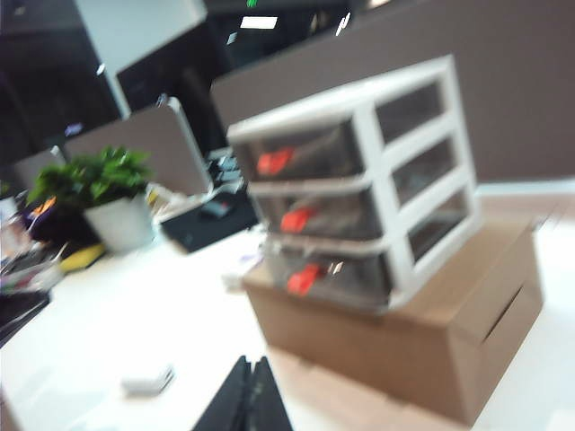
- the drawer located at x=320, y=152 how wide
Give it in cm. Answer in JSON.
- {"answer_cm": 3.5}
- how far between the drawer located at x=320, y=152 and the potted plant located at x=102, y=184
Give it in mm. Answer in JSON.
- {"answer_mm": 870}
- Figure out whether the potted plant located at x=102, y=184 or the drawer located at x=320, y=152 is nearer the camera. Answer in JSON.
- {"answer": "drawer"}
